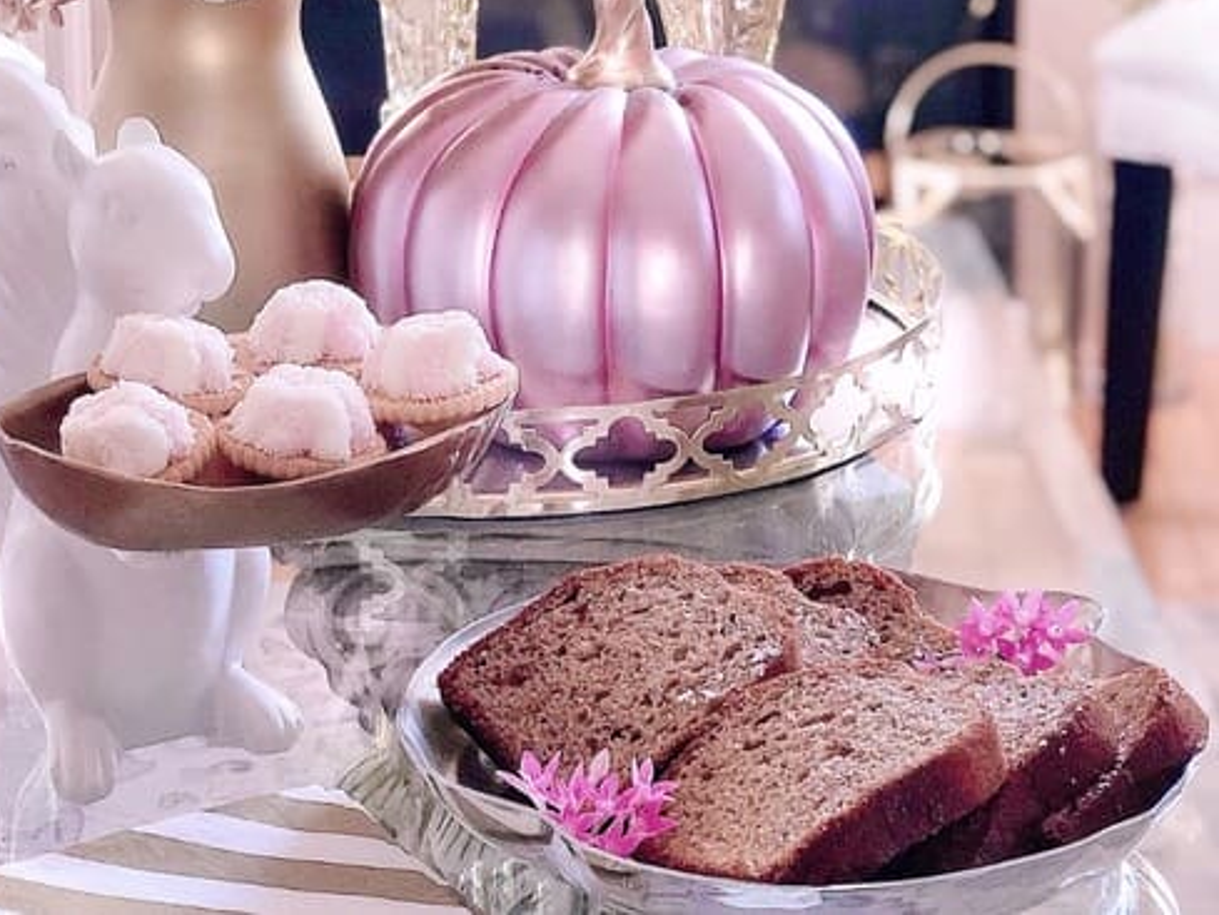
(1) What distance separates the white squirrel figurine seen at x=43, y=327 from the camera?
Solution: 134 centimeters
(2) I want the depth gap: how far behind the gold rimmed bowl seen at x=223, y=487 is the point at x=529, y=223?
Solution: 23 centimeters
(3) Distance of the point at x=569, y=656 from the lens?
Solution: 129 centimeters
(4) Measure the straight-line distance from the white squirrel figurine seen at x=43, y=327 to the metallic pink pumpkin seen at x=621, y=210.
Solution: 24 centimeters
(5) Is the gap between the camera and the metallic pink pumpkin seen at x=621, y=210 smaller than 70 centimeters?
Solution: Nope
